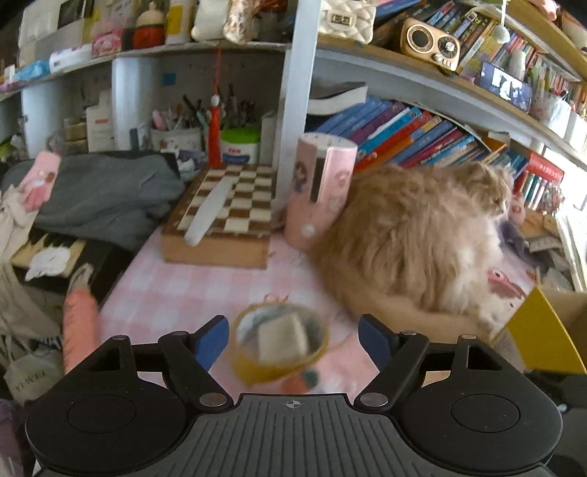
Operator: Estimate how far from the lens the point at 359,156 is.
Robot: 562 millimetres.
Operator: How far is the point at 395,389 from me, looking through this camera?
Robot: 63 millimetres.
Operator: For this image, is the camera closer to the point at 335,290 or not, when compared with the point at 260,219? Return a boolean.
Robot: True
